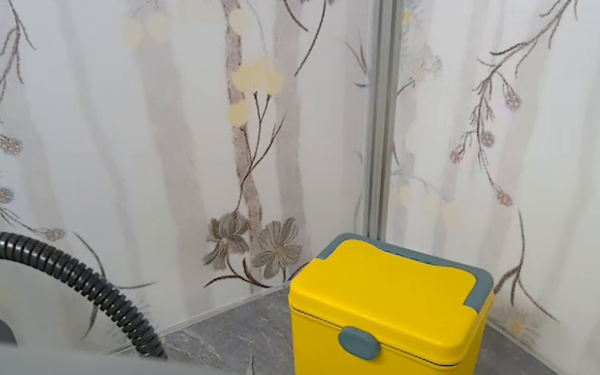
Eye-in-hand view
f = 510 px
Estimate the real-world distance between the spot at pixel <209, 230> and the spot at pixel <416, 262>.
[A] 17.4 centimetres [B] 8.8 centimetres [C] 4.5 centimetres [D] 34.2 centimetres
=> D
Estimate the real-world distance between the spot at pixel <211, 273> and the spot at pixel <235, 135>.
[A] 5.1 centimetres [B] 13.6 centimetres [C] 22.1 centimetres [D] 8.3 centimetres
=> C
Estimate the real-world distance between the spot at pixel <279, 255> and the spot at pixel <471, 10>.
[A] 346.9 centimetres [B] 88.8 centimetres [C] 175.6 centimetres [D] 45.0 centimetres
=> D
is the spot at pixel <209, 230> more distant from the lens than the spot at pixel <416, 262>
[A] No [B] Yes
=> B
